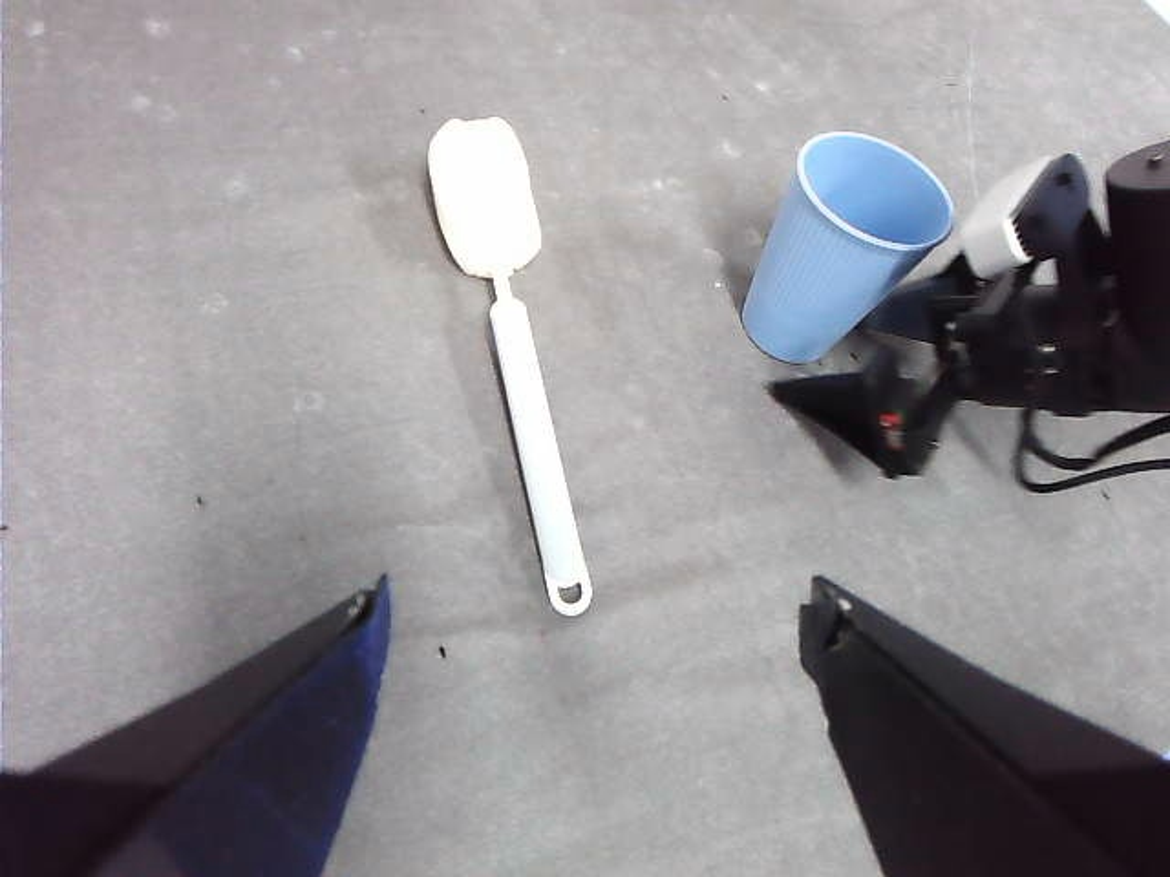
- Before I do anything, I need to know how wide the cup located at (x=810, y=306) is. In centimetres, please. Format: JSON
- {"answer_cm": 7.0}
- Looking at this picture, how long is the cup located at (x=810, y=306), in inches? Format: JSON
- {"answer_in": 4.8}
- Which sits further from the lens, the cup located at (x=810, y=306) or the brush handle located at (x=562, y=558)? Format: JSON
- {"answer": "cup"}
